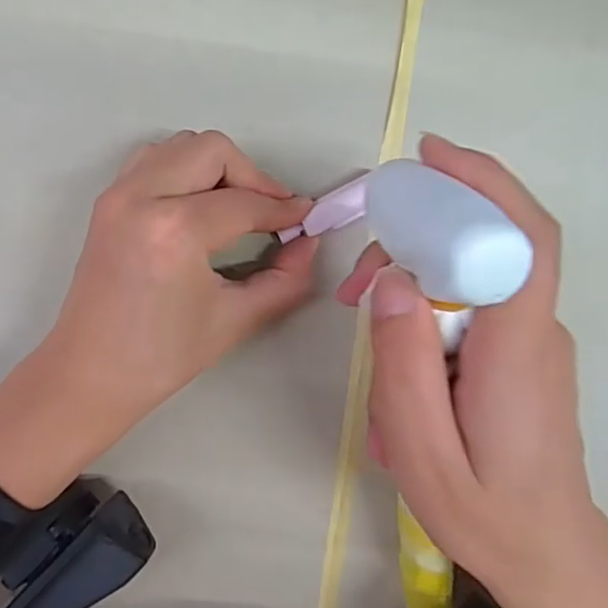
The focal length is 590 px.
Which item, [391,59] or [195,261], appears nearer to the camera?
[195,261]

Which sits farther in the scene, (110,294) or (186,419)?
(186,419)

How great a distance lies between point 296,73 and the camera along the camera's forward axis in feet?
0.883

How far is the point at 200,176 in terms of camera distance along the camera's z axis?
21.7 cm

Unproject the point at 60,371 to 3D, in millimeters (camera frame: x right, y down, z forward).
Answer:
(-93, 25, 214)

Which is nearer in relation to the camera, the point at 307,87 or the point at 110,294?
the point at 110,294

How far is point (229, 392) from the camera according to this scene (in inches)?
11.14

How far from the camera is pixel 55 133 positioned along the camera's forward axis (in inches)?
9.45

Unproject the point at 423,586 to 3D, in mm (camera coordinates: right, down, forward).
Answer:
(47, 118, 281)

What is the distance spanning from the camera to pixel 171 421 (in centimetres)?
27.5

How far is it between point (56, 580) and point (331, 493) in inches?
5.10

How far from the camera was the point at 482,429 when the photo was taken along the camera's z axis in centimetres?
19.3

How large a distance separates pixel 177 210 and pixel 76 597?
16.2cm

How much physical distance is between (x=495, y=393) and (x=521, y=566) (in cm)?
5.9

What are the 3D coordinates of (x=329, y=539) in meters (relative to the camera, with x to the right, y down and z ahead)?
(0.008, 0.110, 0.303)

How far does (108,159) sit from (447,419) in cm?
17.1

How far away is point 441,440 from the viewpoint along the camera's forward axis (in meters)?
0.196

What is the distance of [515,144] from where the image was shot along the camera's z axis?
48.1cm

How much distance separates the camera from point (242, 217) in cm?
22.0

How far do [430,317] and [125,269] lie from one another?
10.2 centimetres

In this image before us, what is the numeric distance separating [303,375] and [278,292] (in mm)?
55
